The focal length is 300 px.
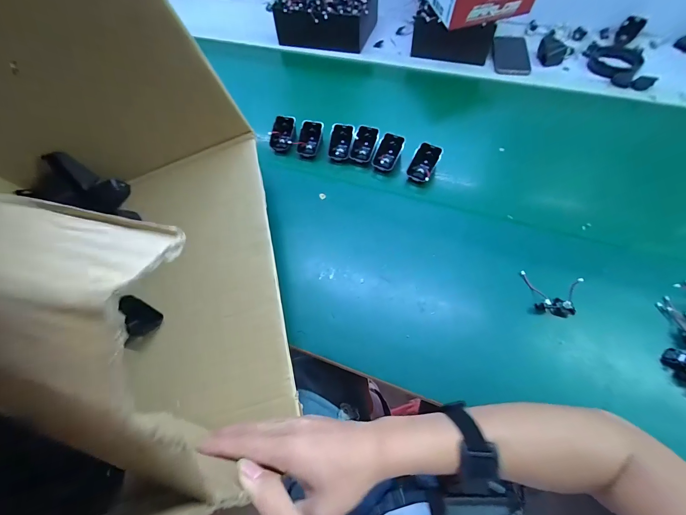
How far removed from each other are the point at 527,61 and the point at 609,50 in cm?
22.5

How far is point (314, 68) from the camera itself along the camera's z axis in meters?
0.869

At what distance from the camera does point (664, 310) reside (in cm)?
40.6

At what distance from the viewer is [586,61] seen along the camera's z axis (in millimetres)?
708

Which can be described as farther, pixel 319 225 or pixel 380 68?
pixel 380 68

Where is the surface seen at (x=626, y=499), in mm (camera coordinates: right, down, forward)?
(232, 198, 246)

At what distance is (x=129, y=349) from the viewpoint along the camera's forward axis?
16.03 inches

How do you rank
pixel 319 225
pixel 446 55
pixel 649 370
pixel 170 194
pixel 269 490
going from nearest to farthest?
pixel 269 490, pixel 649 370, pixel 170 194, pixel 319 225, pixel 446 55

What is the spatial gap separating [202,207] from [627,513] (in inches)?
24.53

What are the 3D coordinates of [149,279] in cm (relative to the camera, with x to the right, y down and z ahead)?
(-31.0, 3.4, 47.7)

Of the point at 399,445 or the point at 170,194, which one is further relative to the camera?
the point at 170,194

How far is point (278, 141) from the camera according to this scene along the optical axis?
0.606 metres

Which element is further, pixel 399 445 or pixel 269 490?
pixel 399 445

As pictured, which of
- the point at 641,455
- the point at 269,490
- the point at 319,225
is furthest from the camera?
the point at 319,225

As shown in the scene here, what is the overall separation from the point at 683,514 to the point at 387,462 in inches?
8.63

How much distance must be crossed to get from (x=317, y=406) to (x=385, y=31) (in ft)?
3.014

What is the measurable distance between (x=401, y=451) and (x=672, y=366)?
1.220ft

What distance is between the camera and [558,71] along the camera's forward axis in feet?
2.307

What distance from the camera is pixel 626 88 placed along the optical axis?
65.3cm

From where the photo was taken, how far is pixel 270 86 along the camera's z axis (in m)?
0.885

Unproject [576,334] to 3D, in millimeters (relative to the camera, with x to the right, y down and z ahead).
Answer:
(326, 108, 419)

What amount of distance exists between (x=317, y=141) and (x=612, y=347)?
1.878 feet

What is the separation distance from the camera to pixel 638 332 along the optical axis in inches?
15.74
